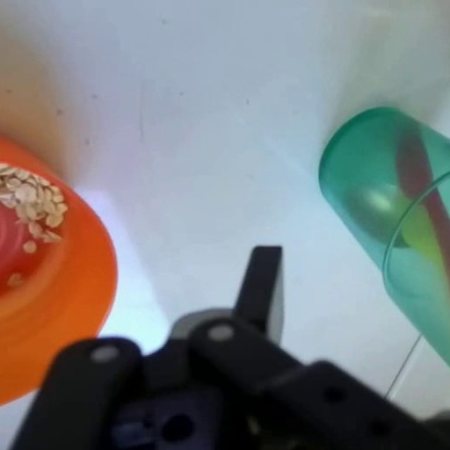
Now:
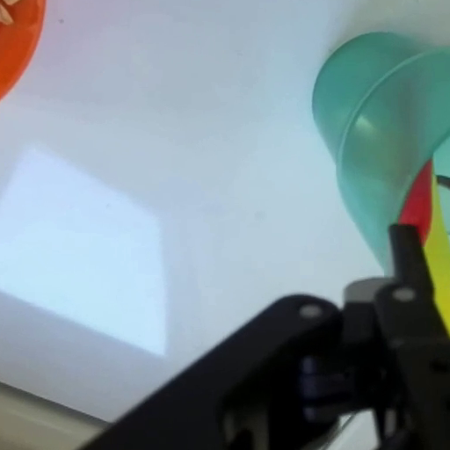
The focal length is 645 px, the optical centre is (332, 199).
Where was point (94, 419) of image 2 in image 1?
out of view
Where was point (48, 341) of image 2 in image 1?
hidden
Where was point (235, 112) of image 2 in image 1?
[258, 218]
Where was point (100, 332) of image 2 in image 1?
hidden
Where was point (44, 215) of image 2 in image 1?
hidden
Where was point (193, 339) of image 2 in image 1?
hidden
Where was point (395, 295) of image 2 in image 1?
on the gripper
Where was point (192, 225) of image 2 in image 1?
hidden
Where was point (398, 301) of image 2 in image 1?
on the gripper
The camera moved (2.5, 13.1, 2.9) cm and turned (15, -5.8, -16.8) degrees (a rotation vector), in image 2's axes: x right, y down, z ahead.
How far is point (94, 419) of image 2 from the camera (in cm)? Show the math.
Same point in image 1: out of view, so can't triangulate
Depth by eye: about 35.8 cm
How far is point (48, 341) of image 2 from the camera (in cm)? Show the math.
Same point in image 1: hidden, so can't triangulate
Depth by eye: about 33.0 cm
